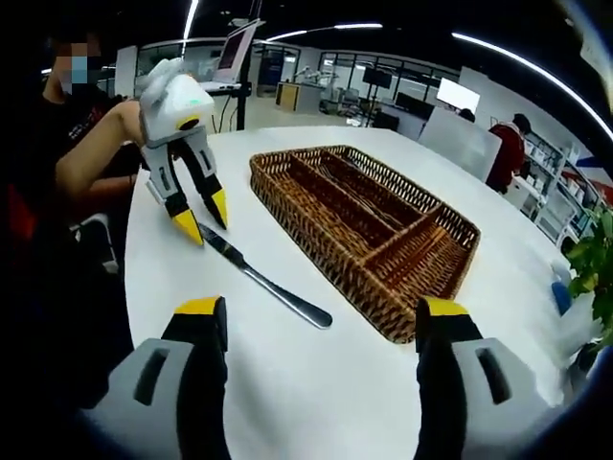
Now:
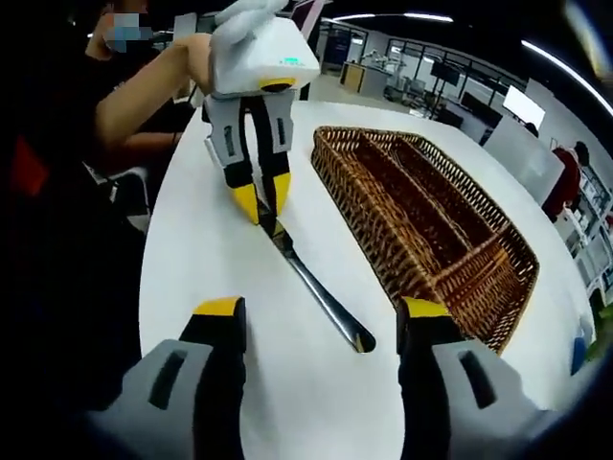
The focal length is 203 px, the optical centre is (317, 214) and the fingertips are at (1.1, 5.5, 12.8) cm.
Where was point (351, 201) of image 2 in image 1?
[287, 213]
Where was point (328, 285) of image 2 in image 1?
[280, 282]
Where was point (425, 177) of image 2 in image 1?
[354, 181]
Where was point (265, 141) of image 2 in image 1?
[196, 170]
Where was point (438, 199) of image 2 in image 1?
[368, 198]
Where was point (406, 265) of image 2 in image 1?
[337, 253]
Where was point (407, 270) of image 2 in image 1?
[339, 257]
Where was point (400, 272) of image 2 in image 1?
[335, 261]
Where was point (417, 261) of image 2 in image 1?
[345, 248]
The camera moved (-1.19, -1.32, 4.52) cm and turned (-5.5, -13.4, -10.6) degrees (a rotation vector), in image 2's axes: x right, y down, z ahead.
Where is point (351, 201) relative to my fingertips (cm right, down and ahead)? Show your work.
Same point in image 1: (287, 213)
Lens distortion: too large to triangulate
Depth by eye ≈ 21.4 cm
Right of the camera = (x − centre x) × depth ÷ focal length = (351 − 317) × 21.4 ÷ 203 = 3.6 cm
Down from the camera = (y − centre y) × depth ÷ focal length = (201 − 214) × 21.4 ÷ 203 = -1.4 cm
From the fingertips = (right, down, depth) − fingertips = (3.6, -1.4, 21.4) − (1.1, 5.5, 12.8) = (2.5, -6.9, 8.6) cm
If I closed now, would that point be between the fingertips? no
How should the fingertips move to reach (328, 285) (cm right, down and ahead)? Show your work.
Same point in image 1: (280, 282)
Lens distortion: small
Corrected for the turn = (280, 282) rotated by (5.5, 13.4, 10.6) degrees = (318, 257)
Disparity in y = 257 − 285 = -28 px
Pixels from centre = 257 − 214 = 43 px
Depth = (focal length × move down − pixels from centre × move ahead) ÷ disparity = (203 × (-1.32) − 43 × 4.52) ÷ (-28) = (-267.96 − 194.36) ÷ (-28) = -462.32 ÷ (-28) = 16.5 cm
Right of the camera ≈ 0.9 cm
Down from the camera ≈ 6.0 cm
From the fingertips = (right, down, depth) − fingertips = (0.9, 6.0, 16.5) − (1.1, 5.5, 12.8) = (-0.2, 0.5, 3.7) cm
If I closed now, would that point be between the fingertips? no
